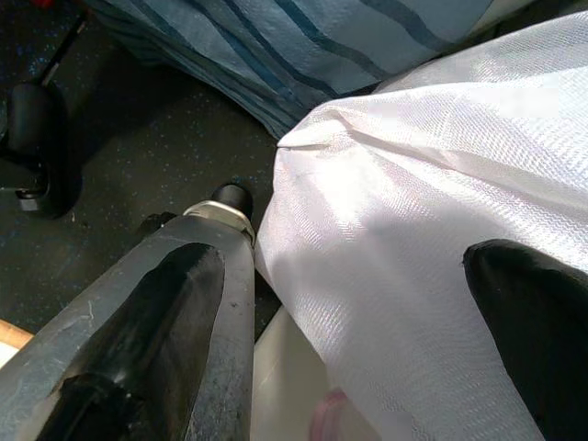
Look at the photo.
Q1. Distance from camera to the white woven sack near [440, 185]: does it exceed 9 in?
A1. No

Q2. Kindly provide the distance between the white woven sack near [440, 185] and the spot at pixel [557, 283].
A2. Roughly 69 mm

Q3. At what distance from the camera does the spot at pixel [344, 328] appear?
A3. Roughly 129 mm

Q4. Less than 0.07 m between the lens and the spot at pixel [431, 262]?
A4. No

